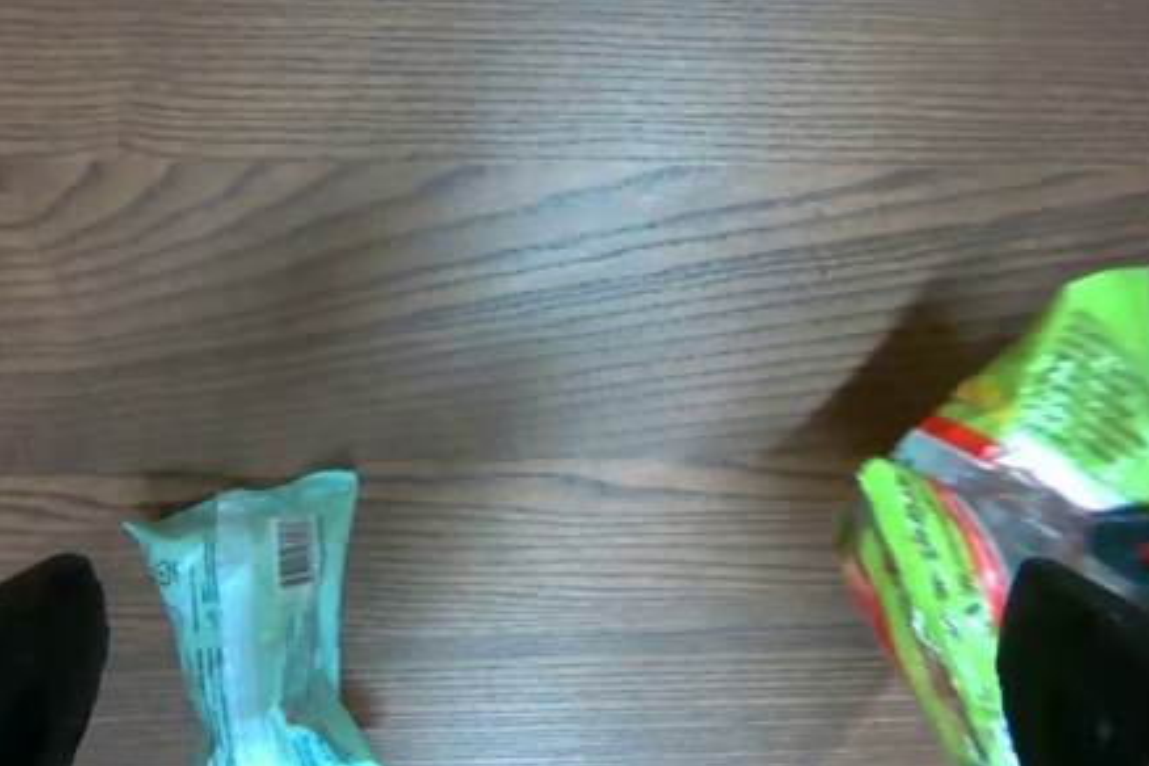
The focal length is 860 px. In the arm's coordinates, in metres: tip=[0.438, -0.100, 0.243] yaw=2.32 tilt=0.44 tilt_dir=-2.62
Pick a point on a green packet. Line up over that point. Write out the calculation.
Green packet: at (1048, 447)
Spot straight below the gripper: (472, 370)
Gap right in the image ≈ 0.180 m
Gap up in the image ≈ -0.015 m
Image right, in the arm's axes = (cos(yaw), sin(yaw)) = (cos(2.32), sin(2.32)) = (-0.681, 0.732)
Image up, in the arm's axes = (-sin(yaw), cos(yaw)) = (-0.732, -0.681)
Move = gap right · image right + gap up · image up = 0.180 · (-0.681, 0.732) + (-0.015) · (-0.732, -0.681) = (-0.112, 0.142) m
Goal = tip + move = (0.438, -0.100) + (-0.112, 0.142) = (0.326, 0.042) m
Distance to move = √((-0.112)² + 0.142²) = 0.181 m
Lined up already (within 0.02 m)? 0.181 ≥ 0.02, so no
